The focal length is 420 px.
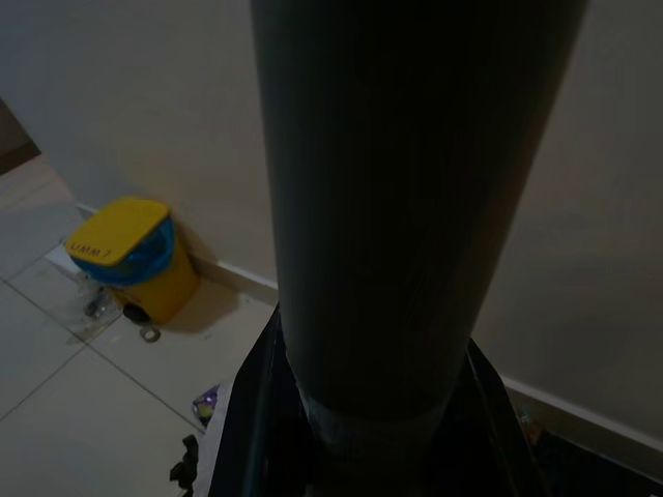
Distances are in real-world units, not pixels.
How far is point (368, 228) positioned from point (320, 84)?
0.67 inches

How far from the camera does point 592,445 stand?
70.3 cm

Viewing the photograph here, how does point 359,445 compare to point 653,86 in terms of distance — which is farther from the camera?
point 653,86

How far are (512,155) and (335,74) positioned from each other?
0.022m

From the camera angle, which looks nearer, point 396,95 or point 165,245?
point 396,95

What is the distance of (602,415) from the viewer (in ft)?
2.173

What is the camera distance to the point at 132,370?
0.998 m

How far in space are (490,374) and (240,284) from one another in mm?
1052

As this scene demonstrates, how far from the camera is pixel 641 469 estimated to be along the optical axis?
2.200 feet

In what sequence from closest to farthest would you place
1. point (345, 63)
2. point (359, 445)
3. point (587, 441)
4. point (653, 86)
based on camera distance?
point (345, 63) → point (359, 445) → point (653, 86) → point (587, 441)

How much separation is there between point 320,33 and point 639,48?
426mm

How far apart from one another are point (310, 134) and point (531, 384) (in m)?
0.791

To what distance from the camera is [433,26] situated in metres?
0.039

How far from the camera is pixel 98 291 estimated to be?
1.191m

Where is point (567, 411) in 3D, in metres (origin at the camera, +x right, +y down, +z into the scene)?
(0.397, 0.273, 0.687)

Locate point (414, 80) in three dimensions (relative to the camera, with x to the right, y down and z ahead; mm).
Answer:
(8, -17, 42)

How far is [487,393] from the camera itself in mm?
69

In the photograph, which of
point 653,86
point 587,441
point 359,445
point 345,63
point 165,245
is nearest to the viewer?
point 345,63

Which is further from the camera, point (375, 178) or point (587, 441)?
point (587, 441)

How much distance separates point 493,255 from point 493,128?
0.061 ft

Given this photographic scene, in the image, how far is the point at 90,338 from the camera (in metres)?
1.093

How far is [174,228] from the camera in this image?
1.110m

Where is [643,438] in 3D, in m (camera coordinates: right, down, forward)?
(0.489, 0.296, 0.637)
